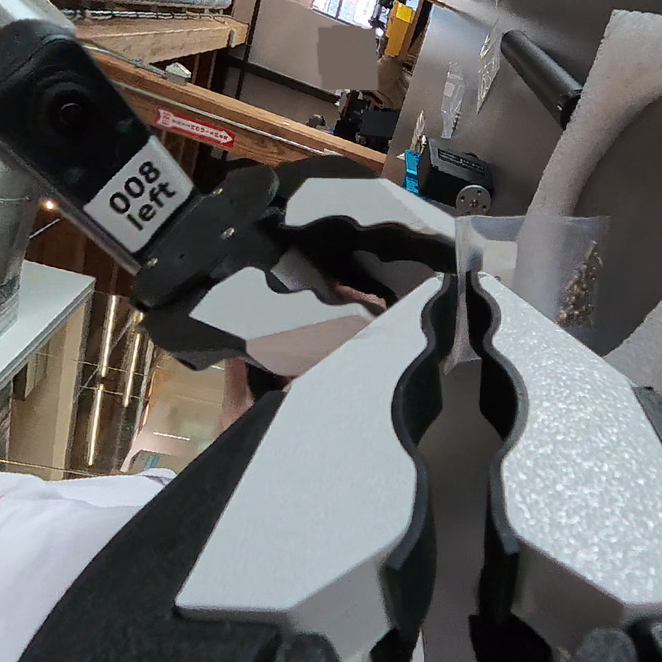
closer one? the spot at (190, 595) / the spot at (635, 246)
The spot at (190, 595).
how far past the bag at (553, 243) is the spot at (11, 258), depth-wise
342.3 cm.
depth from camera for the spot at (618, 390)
8.7 cm.
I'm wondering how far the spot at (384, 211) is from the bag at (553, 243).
5.5 cm.
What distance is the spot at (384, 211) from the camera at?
18.5 cm.
